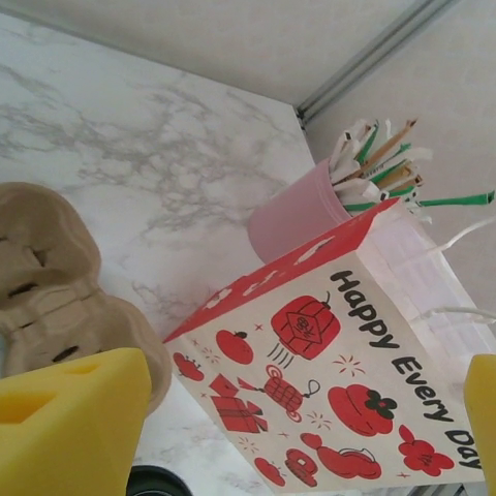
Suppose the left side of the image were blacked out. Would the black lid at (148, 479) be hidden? yes
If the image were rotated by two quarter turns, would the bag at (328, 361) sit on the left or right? left
